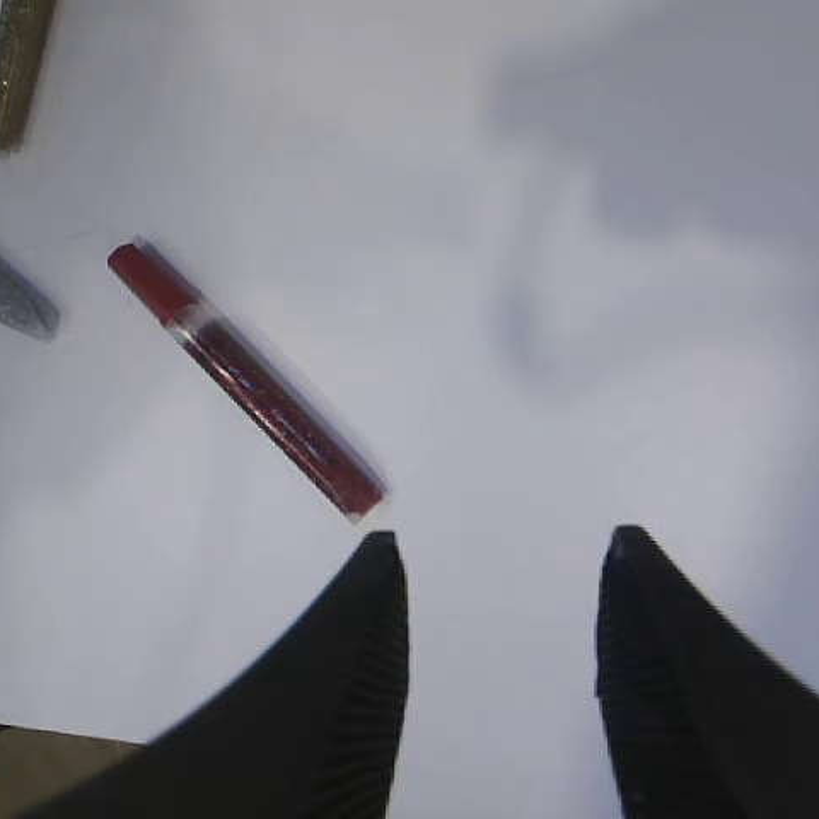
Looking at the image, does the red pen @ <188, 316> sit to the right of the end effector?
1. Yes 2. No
2
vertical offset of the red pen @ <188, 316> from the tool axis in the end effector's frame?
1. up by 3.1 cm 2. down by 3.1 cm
2
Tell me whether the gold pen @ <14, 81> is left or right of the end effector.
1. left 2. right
1
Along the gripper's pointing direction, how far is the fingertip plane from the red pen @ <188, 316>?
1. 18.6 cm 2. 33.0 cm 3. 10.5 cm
1
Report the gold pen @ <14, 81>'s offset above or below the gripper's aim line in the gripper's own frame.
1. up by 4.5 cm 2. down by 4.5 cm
1
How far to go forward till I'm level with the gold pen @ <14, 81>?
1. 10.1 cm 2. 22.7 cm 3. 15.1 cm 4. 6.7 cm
2
